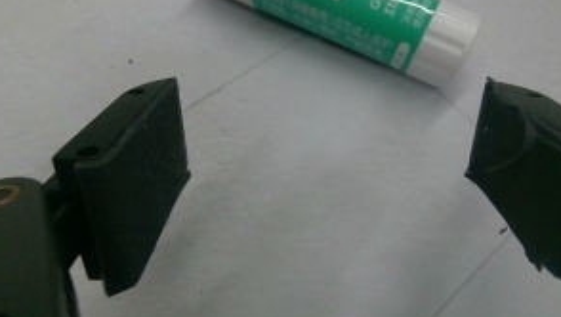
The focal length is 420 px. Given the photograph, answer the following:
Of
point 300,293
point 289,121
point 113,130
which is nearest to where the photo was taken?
point 113,130

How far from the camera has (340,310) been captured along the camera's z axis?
110mm

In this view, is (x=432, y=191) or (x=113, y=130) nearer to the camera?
(x=113, y=130)

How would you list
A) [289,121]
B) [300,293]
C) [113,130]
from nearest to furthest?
[113,130], [300,293], [289,121]

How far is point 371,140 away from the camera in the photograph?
0.130 meters

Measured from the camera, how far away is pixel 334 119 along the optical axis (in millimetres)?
132

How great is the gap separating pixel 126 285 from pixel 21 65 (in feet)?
0.316

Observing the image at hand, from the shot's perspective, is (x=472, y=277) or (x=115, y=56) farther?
(x=115, y=56)

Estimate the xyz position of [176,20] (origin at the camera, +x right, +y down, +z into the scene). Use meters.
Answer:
(-0.037, -0.049, 0.147)

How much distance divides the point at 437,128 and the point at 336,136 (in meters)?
0.033

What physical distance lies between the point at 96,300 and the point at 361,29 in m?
0.107

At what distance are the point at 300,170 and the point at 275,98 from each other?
0.026 m

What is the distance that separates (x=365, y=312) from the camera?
0.110m

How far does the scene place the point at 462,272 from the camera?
11.4 centimetres

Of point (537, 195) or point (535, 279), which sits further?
point (535, 279)

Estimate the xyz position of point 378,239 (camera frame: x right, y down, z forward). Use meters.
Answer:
(0.028, 0.023, 0.118)

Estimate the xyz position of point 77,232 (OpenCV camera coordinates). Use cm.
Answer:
(-3.6, 1.3, 7.5)

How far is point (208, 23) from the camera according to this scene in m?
0.147

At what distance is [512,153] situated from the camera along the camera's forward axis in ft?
0.292

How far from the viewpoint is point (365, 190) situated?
0.405 ft

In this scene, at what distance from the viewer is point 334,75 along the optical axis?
0.139 meters

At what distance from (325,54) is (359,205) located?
2.15 inches
